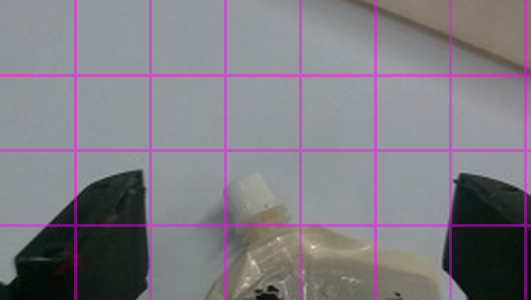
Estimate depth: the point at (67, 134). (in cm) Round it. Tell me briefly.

22cm.

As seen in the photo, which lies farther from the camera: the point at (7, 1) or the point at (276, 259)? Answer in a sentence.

The point at (7, 1) is the more distant one.

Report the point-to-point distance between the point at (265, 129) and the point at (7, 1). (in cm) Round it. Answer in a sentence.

My estimate is 19cm.

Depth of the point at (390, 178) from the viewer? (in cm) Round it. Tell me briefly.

Close to 21cm.

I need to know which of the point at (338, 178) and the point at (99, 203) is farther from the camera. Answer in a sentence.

My answer is the point at (338, 178).

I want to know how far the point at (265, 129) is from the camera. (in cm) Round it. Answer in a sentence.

The point at (265, 129) sits about 22cm away.

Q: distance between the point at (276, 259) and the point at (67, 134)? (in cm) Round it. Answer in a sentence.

That's roughly 12cm.

